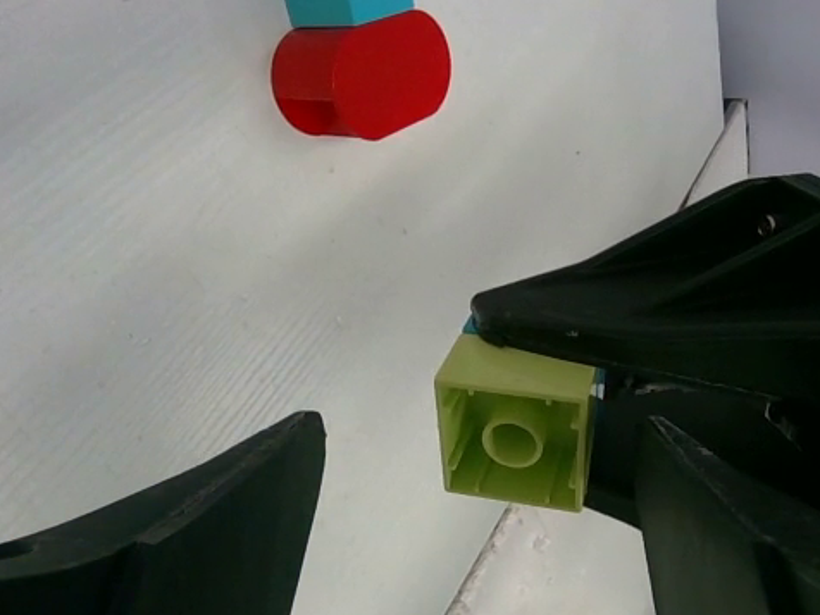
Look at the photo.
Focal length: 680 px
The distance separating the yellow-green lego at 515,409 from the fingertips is 1.4 cm.
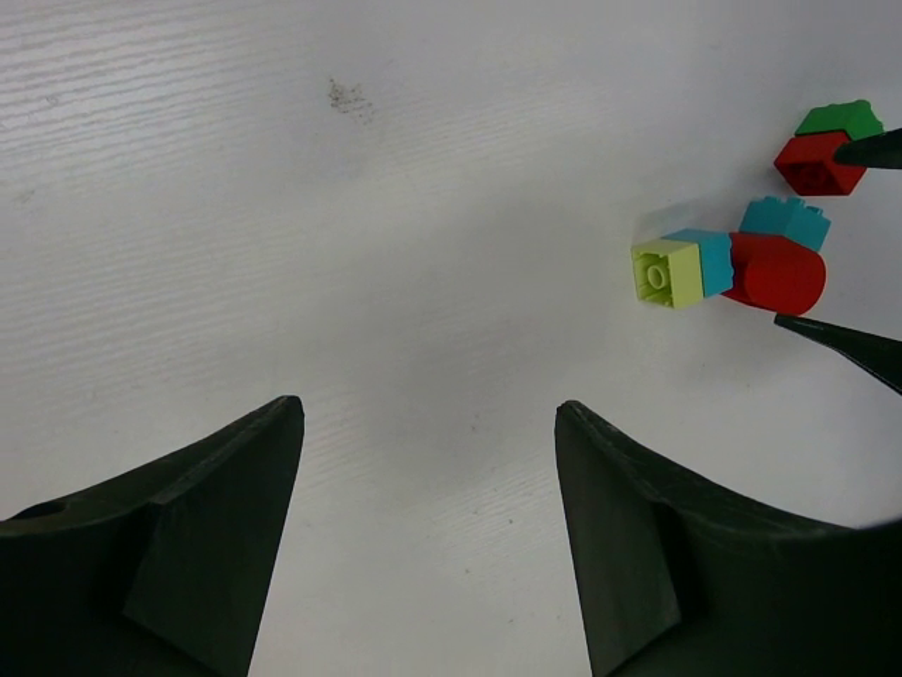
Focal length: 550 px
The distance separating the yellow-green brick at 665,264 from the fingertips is 19.7 cm.
